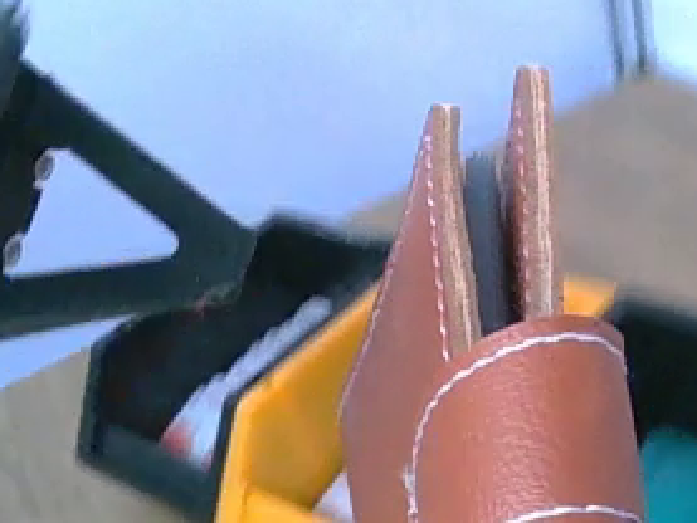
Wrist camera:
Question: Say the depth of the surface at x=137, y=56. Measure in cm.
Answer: 71.3cm.

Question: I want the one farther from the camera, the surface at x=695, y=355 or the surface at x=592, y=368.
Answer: The surface at x=695, y=355.

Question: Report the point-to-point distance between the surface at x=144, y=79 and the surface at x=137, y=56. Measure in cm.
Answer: 1.6cm.

